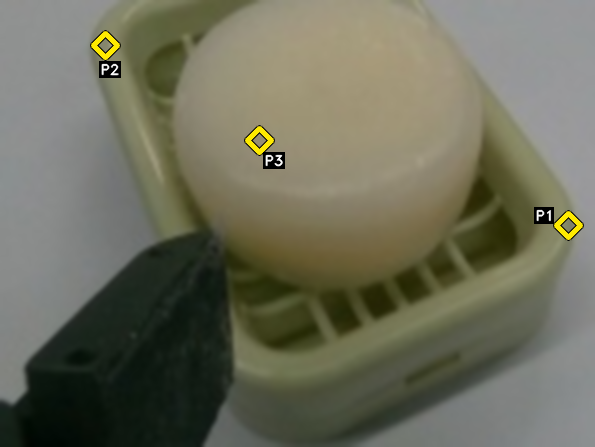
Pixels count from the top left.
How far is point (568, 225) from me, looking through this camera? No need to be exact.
14 cm
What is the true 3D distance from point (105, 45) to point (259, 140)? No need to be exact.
6 cm
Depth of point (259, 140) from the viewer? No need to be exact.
14 cm
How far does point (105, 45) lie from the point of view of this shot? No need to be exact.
18 cm
